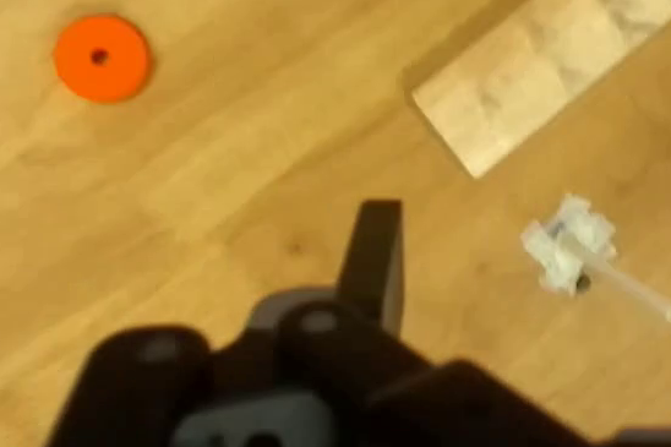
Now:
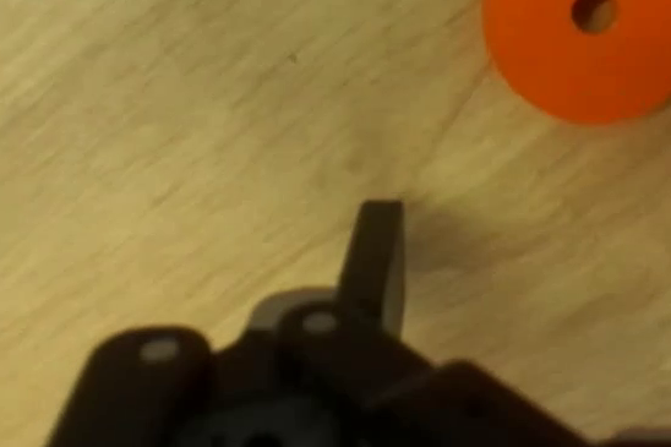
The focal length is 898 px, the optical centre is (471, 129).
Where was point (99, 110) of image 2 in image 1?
out of view
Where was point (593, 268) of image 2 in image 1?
[106, 163]
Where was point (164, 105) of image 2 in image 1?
out of view
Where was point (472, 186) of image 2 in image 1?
[51, 129]
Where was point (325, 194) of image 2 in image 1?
out of view
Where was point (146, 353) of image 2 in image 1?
on the gripper
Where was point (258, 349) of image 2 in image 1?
on the gripper
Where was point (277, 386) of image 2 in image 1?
on the gripper
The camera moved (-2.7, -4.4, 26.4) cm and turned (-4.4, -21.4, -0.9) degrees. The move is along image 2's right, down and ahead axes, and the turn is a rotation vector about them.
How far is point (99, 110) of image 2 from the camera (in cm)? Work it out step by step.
In image 1: out of view, so can't triangulate
Depth by eye ~ 16.5 cm
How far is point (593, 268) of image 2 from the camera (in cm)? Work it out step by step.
In image 1: (106, 163)
Lens distortion: small
With the camera's turn undone = (106, 163) rotated by (4.4, 21.4, 0.9) degrees = (460, 90)
Shift in y = 90 - 268 = -178 px
Pixels from centre = 90 - 129 = -39 px
Depth = (focal length * move down - pixels from centre * move ahead) / shift = (898 * (-4.4) - (-39) * 26.4) / (-178) = (-3951.2 - (-1029.6)) / (-178) = -2921.6 / (-178) = 16.4 cm
